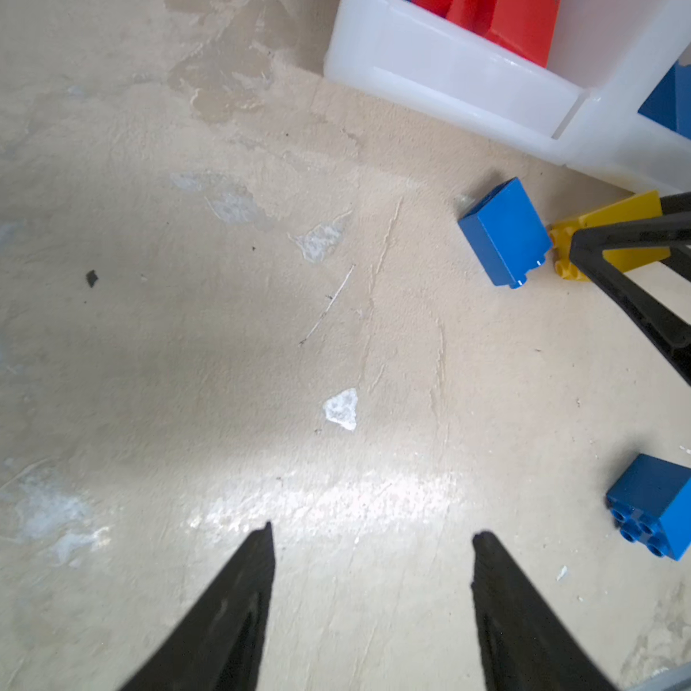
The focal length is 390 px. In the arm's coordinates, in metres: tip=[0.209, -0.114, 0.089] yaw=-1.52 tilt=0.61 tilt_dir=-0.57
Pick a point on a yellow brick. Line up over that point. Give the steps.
Yellow brick: pixel (565, 249)
Where the gripper would land: (301, 464)
Gap right in the image ≈ 0.131 m
Gap up in the image ≈ 0.094 m
Image right, in the arm's axes = (cos(yaw), sin(yaw)) = (cos(-1.52), sin(-1.52)) = (0.051, -0.999)
Image up, in the arm's axes = (-sin(yaw), cos(yaw)) = (0.999, 0.051)
Move = gap right · image right + gap up · image up = 0.131 · (0.051, -0.999) + 0.094 · (0.999, 0.051) = (0.101, -0.126) m
Goal = tip + move = (0.209, -0.114) + (0.101, -0.126) = (0.310, -0.240) m
Length of the move = √(0.101² + (-0.126)²) = 0.161 m
Lined up already (within 0.02 m)? 0.161 ≥ 0.02, so no
